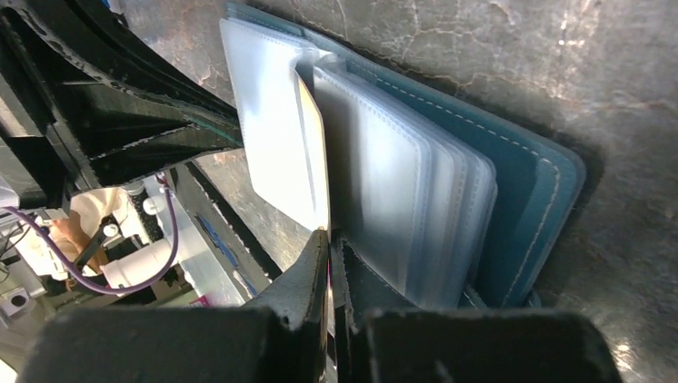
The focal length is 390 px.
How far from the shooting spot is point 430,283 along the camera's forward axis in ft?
0.384

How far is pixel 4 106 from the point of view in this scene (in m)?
0.127

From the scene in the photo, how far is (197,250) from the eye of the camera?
1.957 ft

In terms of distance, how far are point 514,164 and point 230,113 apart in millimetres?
147

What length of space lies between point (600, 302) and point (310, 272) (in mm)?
68

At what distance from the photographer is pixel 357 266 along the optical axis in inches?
4.07

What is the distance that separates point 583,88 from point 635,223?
28mm

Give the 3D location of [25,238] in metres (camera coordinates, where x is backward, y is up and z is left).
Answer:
(-0.869, -0.106, 0.707)

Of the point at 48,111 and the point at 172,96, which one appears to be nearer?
the point at 48,111

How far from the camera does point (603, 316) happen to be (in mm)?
90

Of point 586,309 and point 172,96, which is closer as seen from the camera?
point 586,309

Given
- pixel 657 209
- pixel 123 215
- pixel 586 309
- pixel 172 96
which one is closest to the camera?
pixel 657 209

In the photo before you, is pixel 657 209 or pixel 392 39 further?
pixel 392 39

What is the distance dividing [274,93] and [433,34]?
79 mm

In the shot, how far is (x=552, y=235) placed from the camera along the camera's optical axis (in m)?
0.089

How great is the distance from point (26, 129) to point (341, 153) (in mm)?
111

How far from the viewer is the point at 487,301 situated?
0.373ft

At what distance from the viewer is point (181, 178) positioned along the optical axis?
46.5 cm

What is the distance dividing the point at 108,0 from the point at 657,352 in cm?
46.8

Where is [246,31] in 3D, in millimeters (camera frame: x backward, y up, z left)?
(-153, 63, 36)

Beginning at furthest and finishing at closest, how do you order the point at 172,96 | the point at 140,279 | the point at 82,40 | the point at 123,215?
the point at 123,215 → the point at 140,279 → the point at 172,96 → the point at 82,40

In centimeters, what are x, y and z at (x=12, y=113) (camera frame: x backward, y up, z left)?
(-12.9, 2.6, 11.0)

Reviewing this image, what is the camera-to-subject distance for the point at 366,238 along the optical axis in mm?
135
